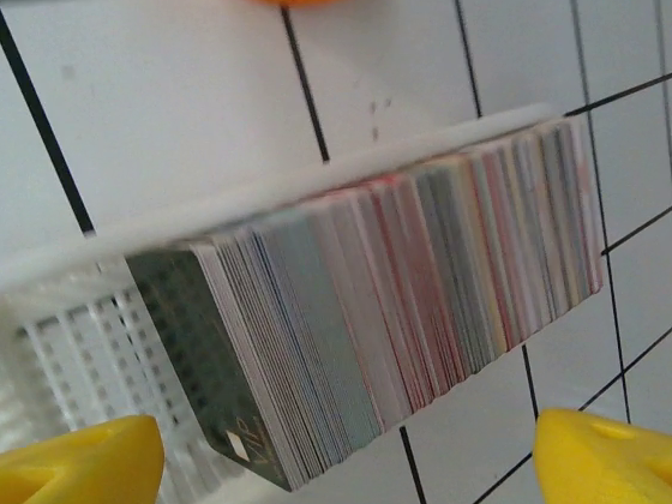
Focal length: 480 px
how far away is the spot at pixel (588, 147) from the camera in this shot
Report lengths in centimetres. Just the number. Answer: 30.9
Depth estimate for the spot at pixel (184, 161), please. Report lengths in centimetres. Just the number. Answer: 17.8
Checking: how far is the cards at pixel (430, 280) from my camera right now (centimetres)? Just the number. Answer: 17.0
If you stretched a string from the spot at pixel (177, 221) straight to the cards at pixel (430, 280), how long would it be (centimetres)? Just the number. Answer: 9.6
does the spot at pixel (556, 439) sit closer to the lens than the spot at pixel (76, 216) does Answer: Yes
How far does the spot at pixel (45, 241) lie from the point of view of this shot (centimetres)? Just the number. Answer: 15.6
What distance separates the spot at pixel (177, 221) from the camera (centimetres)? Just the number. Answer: 17.8
